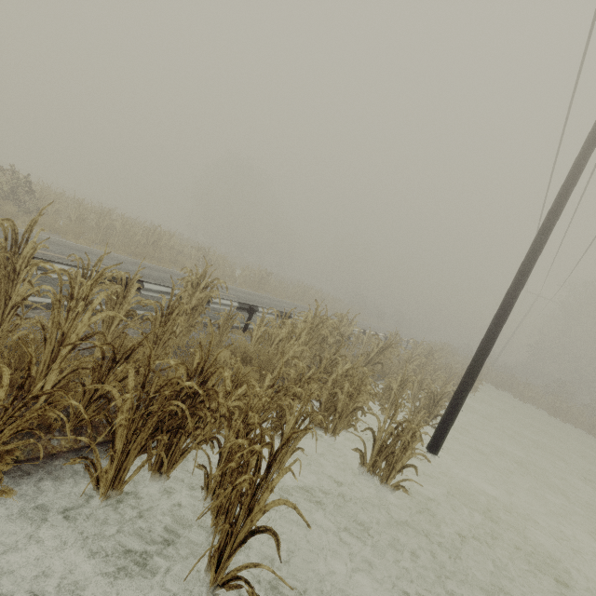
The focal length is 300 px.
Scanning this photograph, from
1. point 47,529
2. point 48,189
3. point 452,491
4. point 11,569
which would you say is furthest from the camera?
point 48,189

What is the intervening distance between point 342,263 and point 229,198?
3223 centimetres

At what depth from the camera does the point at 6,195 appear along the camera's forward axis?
1319cm

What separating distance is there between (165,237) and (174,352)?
43.3ft

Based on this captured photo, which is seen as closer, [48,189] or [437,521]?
[437,521]

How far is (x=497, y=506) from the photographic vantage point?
6.99m

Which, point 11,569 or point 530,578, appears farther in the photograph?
point 530,578

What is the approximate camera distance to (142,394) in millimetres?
2785

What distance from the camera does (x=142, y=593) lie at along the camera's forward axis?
101 inches

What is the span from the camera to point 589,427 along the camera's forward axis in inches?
914

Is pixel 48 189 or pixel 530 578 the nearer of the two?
pixel 530 578

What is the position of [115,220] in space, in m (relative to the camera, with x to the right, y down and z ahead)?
(-10.19, -4.33, 16.59)

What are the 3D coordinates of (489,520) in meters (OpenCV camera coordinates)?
(3.99, 4.63, 6.21)

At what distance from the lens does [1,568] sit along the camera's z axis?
2.35 meters

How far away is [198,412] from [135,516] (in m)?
1.28

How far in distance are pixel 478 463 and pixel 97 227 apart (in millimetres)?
18818

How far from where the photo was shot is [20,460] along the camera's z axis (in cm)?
291

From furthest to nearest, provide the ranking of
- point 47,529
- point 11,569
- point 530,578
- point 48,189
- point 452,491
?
point 48,189
point 452,491
point 530,578
point 47,529
point 11,569

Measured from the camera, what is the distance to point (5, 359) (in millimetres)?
3205
